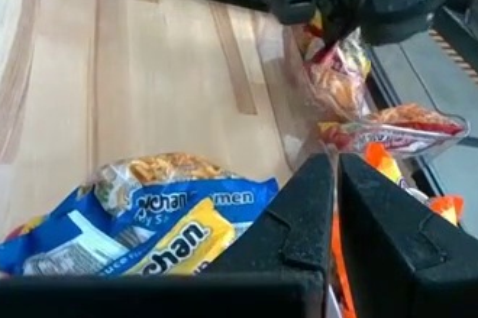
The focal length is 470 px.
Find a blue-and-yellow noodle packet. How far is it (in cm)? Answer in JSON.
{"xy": [122, 210], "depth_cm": 24.6}
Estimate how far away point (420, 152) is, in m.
0.471
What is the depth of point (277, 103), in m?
0.538
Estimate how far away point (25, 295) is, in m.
0.035
